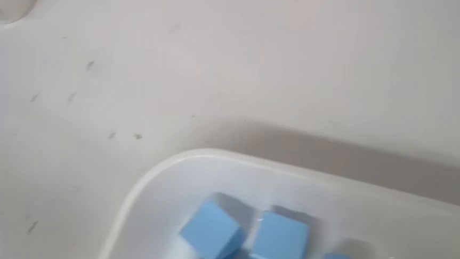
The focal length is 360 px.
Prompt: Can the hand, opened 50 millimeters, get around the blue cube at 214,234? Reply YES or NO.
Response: YES.

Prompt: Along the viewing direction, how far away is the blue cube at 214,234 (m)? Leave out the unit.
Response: 0.229

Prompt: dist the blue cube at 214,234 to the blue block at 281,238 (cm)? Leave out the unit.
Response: 4.2

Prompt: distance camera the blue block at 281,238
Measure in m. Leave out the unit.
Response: 0.222

